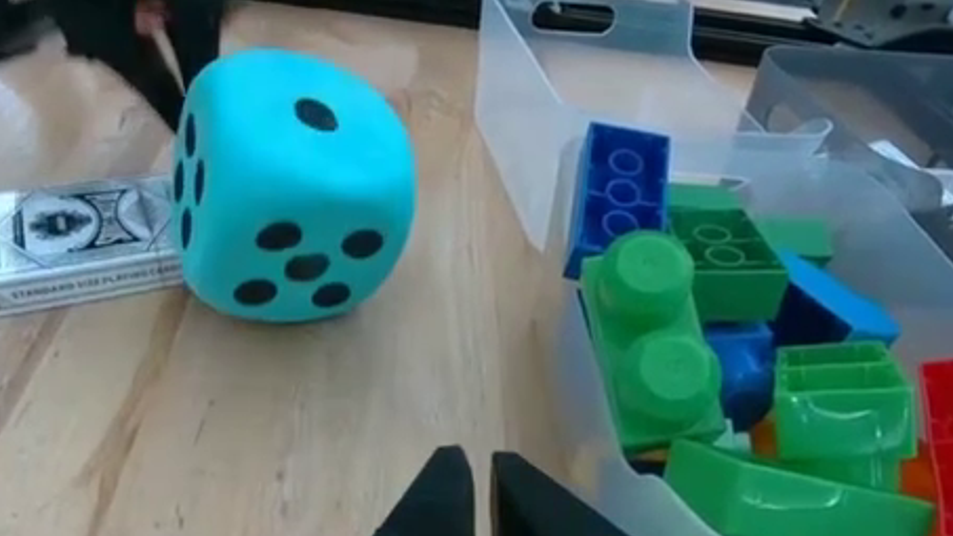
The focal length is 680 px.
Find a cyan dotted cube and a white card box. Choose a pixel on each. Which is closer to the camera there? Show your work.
Cyan dotted cube: pixel (295, 156), depth ≈ 22.7 cm
White card box: pixel (74, 240), depth ≈ 29.4 cm
Compare the depths: 22.7 < 29.4
Closer to the camera: cyan dotted cube
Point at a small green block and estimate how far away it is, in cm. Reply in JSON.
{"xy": [739, 270], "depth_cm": 22.6}
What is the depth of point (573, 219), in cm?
25.1
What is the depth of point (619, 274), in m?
0.199
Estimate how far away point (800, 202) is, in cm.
29.7
